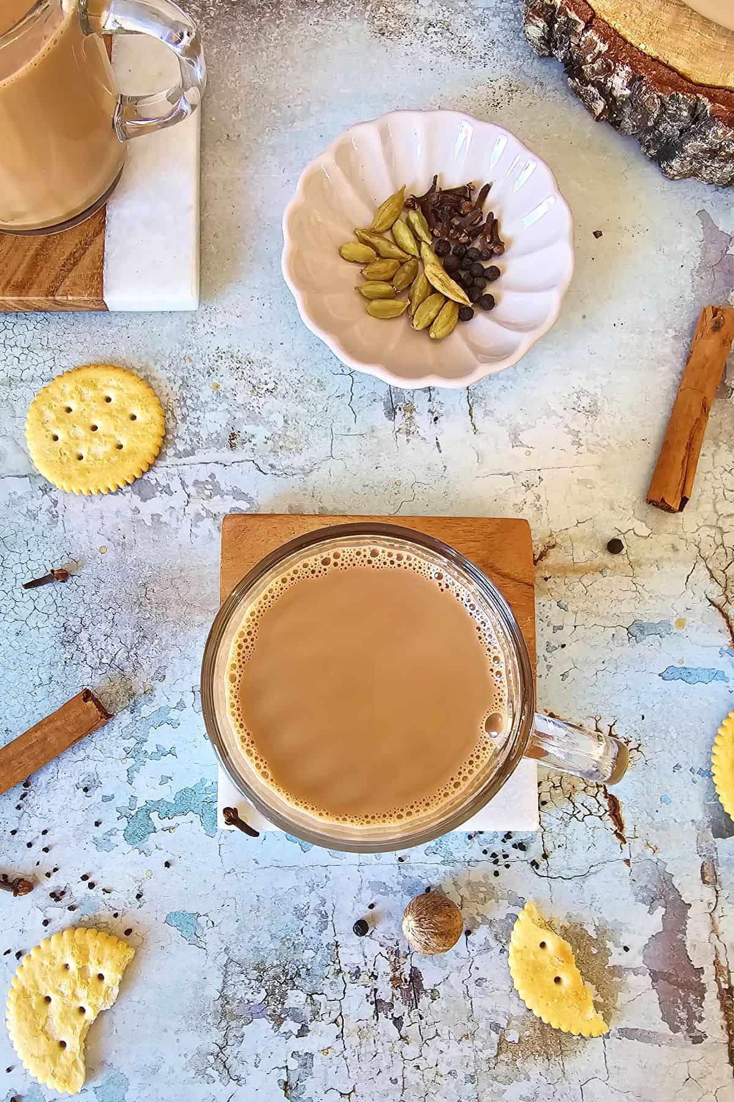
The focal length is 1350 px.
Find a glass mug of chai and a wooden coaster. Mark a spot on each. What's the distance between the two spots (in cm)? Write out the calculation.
Glass mug of chai: pixel (377, 692), depth ≈ 40.0 cm
Wooden coaster: pixel (459, 532), depth ≈ 42.4 cm
Difference in the image plane ≈ 5.4 cm
Depth difference = 42.4 - 40.0 = 2.4 cm
Straight-line distance = √(difference in the image plane² + depth difference²) = √(5.4² + 2.4²) = 5.9 cm
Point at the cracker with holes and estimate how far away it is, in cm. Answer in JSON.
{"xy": [63, 1002], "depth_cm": 42.6}
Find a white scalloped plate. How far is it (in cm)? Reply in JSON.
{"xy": [414, 166], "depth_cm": 43.8}
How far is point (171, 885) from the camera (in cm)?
43.5
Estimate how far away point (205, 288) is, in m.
0.450
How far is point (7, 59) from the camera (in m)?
0.359
